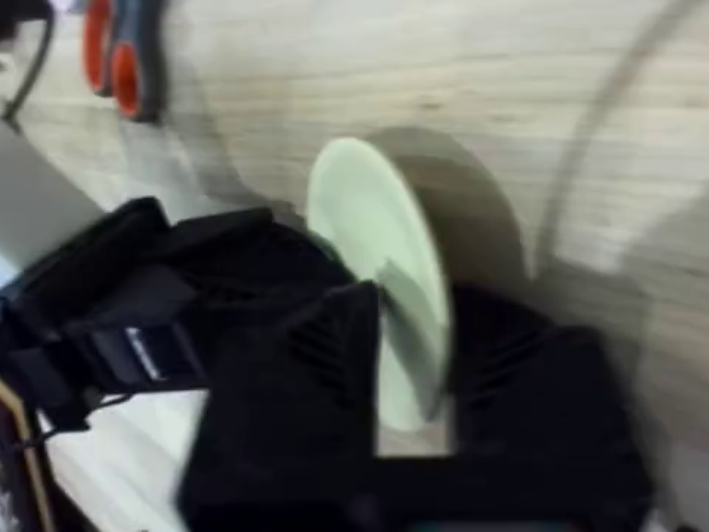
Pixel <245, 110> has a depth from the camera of eleven inches.
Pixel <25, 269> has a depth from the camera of nine inches.
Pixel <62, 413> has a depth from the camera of nine inches.
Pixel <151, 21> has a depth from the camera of twelve inches.
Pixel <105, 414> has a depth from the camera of twenty-two inches.
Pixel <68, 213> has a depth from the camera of ten inches.
